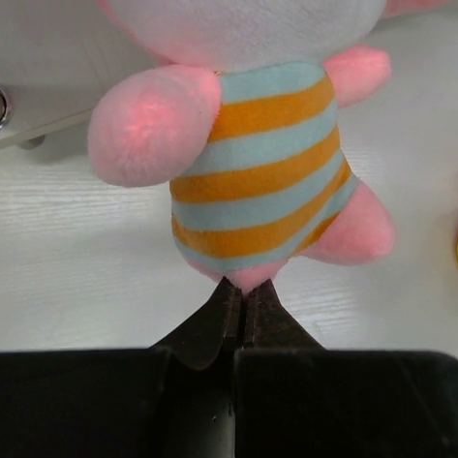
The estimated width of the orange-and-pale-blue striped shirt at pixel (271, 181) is 6.2 centimeters.
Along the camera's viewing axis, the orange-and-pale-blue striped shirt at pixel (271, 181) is 11.6 centimeters out.
